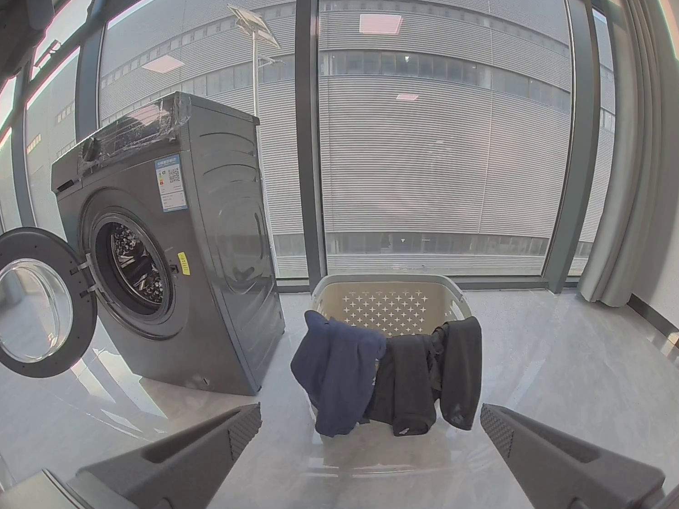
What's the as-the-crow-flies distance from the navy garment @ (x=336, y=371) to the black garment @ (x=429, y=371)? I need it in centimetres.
around 19.8 centimetres
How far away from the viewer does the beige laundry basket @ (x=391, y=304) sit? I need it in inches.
around 28.8 inches
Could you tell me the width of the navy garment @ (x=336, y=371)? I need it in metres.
around 0.189 metres
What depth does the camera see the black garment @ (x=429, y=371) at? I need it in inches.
around 19.0 inches
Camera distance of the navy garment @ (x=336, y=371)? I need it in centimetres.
around 47.3 centimetres
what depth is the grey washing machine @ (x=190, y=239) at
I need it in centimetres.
around 42.9 centimetres
